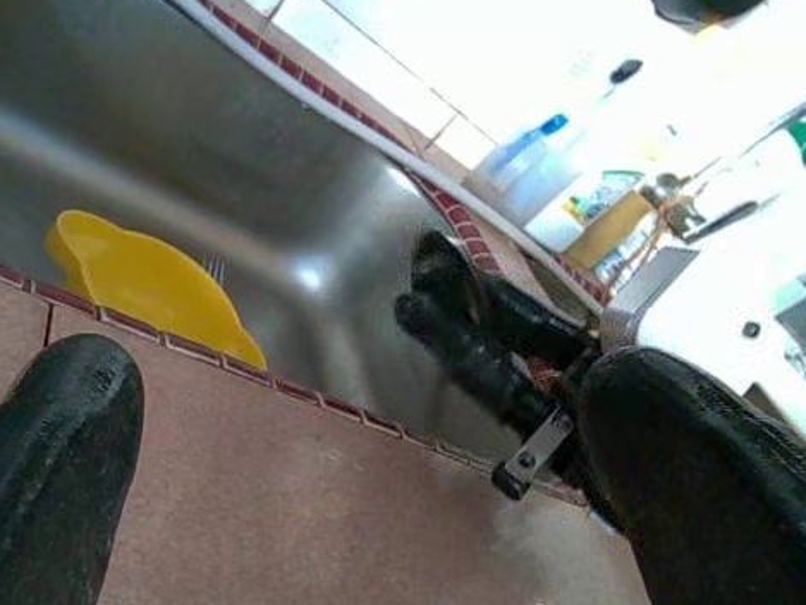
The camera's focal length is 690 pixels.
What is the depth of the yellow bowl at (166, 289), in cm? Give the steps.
Physical size: about 12.1 cm
Opposite edges: (46, 242), (239, 319)
Size in pixels = sqrt((239 - 46)^2 + (319 - 242)^2) = 208 px
Depth = focal length * physical size / size in pixels = 690 * 12.1 / 208 = 40.1 cm
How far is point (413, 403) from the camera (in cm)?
49.2
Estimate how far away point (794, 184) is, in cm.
66.0
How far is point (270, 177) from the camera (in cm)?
52.2
